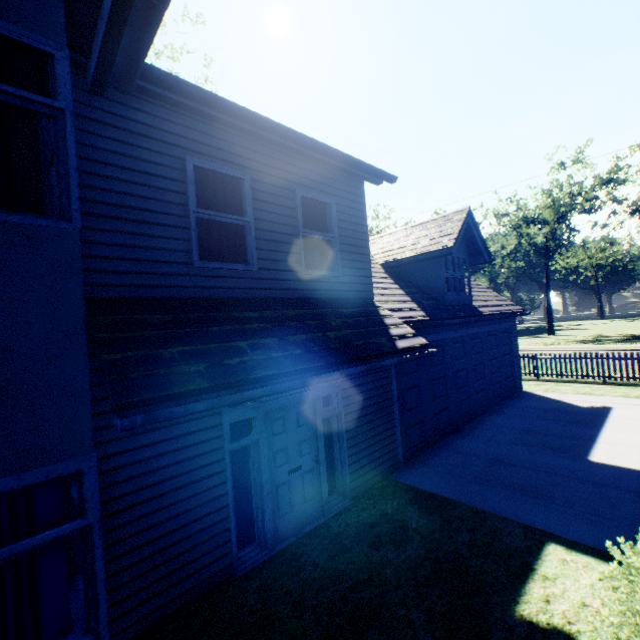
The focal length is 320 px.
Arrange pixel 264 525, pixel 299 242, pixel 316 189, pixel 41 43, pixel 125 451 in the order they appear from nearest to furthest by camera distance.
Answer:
pixel 41 43, pixel 125 451, pixel 264 525, pixel 299 242, pixel 316 189

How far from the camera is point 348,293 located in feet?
22.2

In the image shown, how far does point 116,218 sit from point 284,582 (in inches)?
209

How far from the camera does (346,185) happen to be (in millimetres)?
6997

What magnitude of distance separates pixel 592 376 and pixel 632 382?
1309 mm

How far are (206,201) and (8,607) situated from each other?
16.6 ft

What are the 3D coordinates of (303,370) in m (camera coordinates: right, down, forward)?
(-0.22, 0.66, 4.23)

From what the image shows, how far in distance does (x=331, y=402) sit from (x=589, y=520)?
181 inches

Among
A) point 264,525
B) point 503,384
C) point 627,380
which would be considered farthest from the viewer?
point 627,380

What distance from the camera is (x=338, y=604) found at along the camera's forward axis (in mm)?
4023

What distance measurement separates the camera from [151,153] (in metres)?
4.30

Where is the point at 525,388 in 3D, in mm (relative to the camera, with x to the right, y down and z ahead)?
(9104, 3038, 14266)

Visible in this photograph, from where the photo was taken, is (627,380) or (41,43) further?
(627,380)

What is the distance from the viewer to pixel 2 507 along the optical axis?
2.62 metres

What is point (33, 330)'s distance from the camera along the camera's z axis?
8.24 feet

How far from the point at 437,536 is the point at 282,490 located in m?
2.59

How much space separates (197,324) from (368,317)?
3.41 metres

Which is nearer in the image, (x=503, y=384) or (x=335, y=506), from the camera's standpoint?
(x=335, y=506)

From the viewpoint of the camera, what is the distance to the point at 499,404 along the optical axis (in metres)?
12.1

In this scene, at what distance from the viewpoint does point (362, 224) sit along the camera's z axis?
7.28 m

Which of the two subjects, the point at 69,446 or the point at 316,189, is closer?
the point at 69,446

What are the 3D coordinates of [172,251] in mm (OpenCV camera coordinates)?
(-2024, -943, 4385)

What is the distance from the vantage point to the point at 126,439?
3.87 metres
